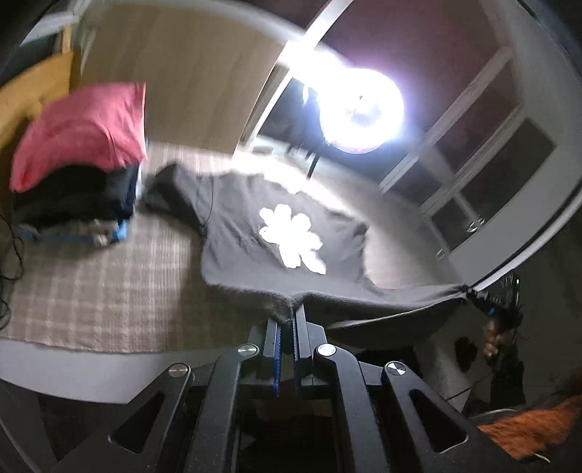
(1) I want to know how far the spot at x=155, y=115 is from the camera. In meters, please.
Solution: roughly 0.473 meters
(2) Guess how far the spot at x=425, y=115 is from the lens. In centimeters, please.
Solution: roughly 83.2 centimeters
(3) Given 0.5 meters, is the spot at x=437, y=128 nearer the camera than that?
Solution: no
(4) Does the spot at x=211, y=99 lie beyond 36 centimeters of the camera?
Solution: yes
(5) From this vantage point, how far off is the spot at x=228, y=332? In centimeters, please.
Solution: roughly 38.2 centimeters
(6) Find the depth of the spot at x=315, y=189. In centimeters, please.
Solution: roughly 79.5 centimeters
